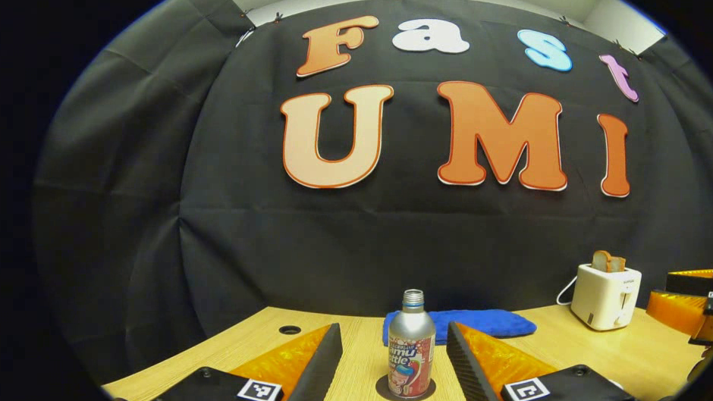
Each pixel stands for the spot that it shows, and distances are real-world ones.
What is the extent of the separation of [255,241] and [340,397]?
0.48m

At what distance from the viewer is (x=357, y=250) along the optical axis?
0.56m

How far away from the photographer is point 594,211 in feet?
1.40

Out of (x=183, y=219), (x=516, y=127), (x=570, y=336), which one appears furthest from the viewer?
(x=183, y=219)

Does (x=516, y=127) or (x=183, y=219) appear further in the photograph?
(x=183, y=219)

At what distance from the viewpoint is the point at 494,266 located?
1.689 feet

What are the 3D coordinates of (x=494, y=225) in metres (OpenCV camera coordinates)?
(0.330, 0.063, 0.514)

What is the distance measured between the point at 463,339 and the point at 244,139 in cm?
71.2

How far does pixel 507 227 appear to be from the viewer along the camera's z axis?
1.672 ft

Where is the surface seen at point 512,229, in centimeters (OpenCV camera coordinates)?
(38.4, 7.4, 50.8)

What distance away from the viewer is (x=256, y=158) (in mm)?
620

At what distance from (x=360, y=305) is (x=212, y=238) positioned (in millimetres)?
481

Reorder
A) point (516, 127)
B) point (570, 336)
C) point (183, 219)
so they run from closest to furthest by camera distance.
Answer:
point (570, 336)
point (516, 127)
point (183, 219)

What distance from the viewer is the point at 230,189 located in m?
0.62

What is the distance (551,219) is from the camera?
49.5cm

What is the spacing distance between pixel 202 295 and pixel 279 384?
2.490 ft

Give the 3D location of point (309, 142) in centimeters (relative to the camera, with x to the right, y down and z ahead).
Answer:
(-12.0, -16.8, 59.3)

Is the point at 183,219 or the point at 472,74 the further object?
the point at 183,219

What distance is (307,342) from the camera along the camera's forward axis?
0.390 ft

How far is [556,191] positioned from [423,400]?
0.63m

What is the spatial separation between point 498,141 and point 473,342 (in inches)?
21.72

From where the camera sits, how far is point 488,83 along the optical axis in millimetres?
512

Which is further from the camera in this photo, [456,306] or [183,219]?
[183,219]
